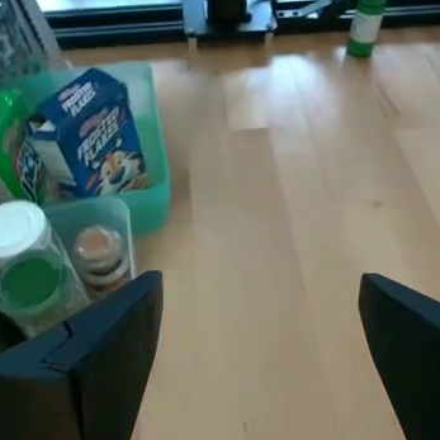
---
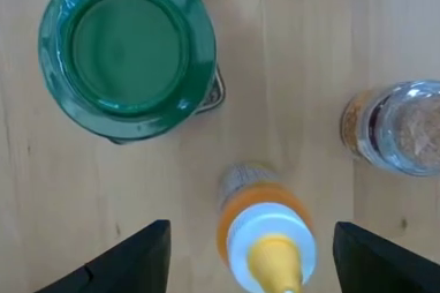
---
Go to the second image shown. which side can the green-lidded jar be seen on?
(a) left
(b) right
a
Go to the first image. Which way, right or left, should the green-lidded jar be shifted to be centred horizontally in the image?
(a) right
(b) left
a
